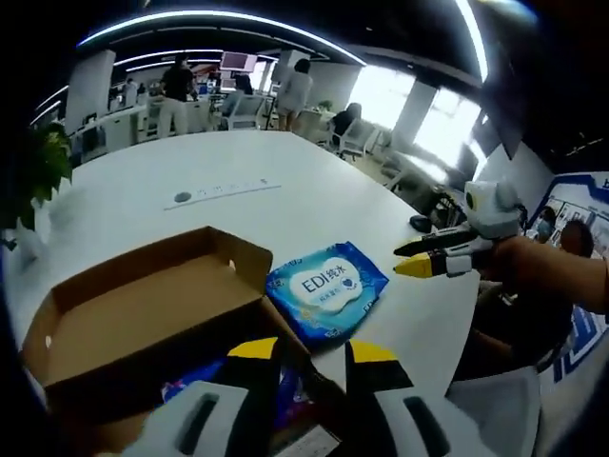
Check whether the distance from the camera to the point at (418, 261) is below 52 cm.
Yes.

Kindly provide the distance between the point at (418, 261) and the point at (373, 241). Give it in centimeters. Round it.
23

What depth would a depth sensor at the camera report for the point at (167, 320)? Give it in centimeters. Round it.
13

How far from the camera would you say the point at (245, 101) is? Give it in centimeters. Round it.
178

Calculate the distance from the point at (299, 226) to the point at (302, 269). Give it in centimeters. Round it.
15

